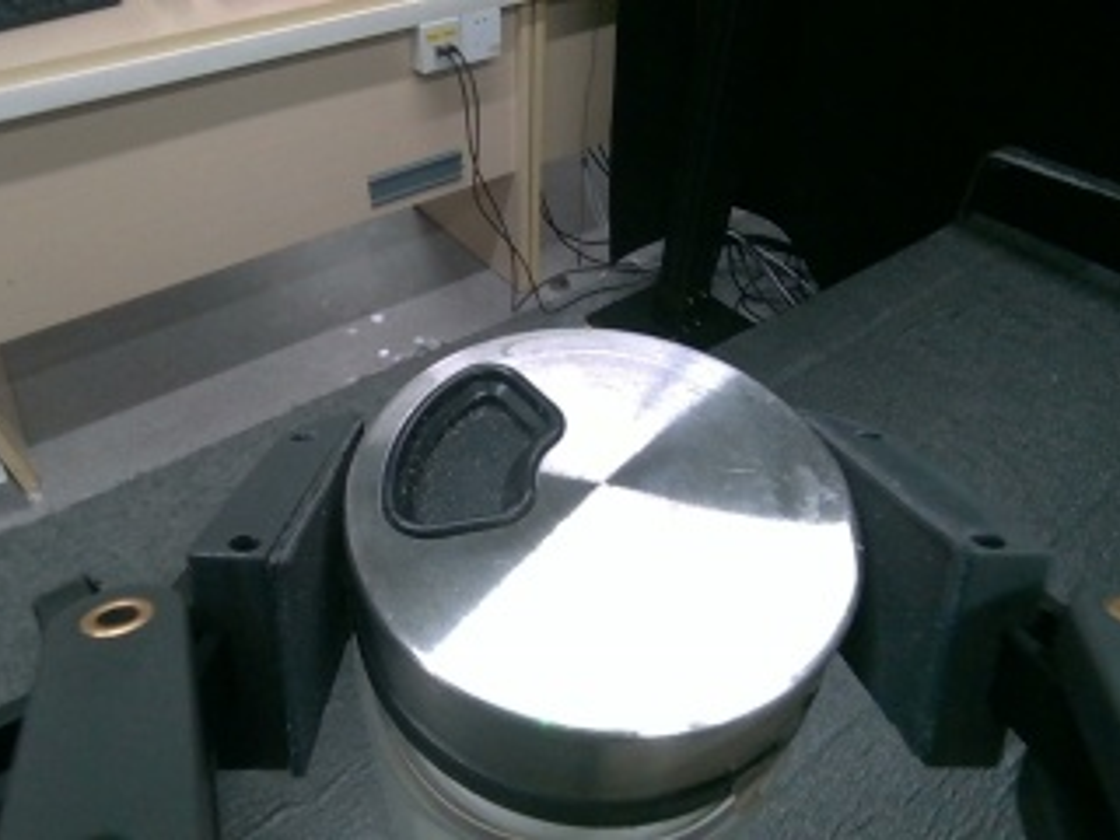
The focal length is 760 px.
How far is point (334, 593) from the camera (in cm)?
9.4
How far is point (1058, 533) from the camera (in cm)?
49.3
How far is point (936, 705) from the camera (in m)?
0.08
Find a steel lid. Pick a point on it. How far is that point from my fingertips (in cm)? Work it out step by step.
Where the fingertips would meet: at (562, 471), depth ≈ 11.4 cm
Steel lid: at (607, 558), depth ≈ 8.6 cm
Ahead = object depth - fingertip depth = 8.6 - 11.4 = -2.8 cm
Right of the fingertips ≈ 0.3 cm
Down from the fingertips ≈ 0.8 cm
Straight-line distance = √(ahead² + right² + down²) = √((-2.8)² + 0.3² + 0.8²) = 2.9 cm
